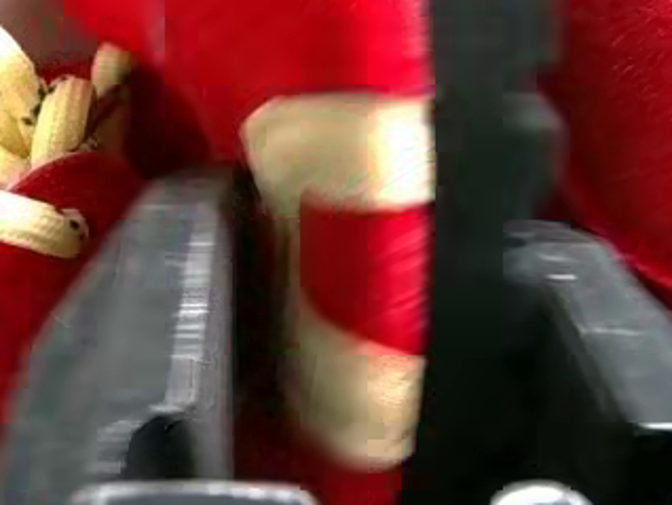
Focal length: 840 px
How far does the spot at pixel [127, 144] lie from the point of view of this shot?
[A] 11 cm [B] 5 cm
A
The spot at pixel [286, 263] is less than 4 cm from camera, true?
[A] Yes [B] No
B
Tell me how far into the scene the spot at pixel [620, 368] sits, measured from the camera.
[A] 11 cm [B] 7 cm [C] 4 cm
B
